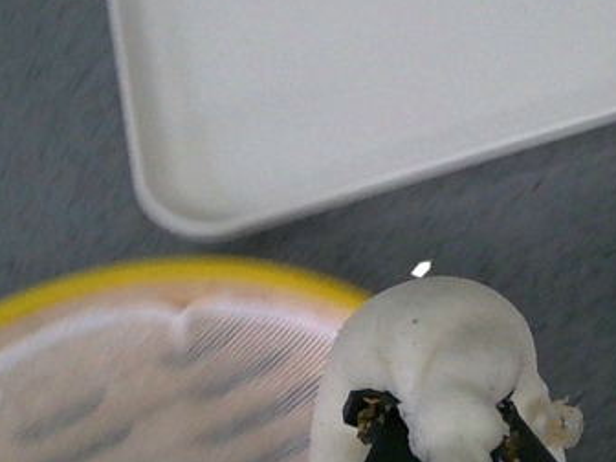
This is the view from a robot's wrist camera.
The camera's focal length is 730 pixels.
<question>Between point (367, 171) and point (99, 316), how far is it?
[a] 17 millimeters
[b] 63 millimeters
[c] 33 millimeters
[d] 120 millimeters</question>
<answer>[d]</answer>
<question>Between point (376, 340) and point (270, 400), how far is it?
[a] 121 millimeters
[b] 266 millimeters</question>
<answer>[a]</answer>
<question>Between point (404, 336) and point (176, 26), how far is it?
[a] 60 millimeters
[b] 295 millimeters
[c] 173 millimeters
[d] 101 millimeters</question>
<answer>[b]</answer>
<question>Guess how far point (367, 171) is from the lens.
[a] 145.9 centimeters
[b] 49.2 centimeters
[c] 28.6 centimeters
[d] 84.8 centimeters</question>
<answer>[c]</answer>
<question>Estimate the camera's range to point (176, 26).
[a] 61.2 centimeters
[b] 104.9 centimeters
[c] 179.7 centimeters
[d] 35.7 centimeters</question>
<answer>[d]</answer>
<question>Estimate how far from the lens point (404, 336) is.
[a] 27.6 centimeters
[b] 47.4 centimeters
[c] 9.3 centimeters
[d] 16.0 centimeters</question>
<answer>[c]</answer>
